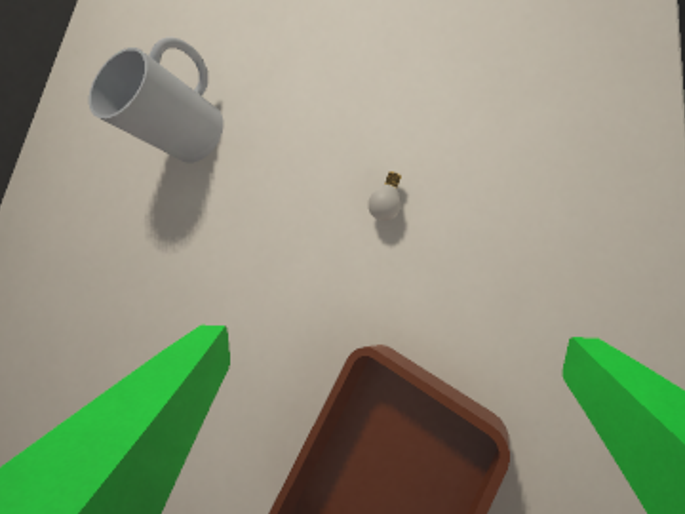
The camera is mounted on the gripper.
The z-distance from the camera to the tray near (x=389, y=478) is 27.4 cm.
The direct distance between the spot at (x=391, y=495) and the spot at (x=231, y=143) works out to 35.0 cm.
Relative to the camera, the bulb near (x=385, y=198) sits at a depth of 28.5 cm.
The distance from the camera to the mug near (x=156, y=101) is 32.9 cm.
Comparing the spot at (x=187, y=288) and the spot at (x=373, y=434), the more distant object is the spot at (x=187, y=288).
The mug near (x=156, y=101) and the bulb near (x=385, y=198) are 23.0 cm apart.
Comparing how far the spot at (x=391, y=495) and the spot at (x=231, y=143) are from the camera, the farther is the spot at (x=231, y=143).
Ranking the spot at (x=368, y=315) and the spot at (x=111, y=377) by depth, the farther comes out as the spot at (x=111, y=377).
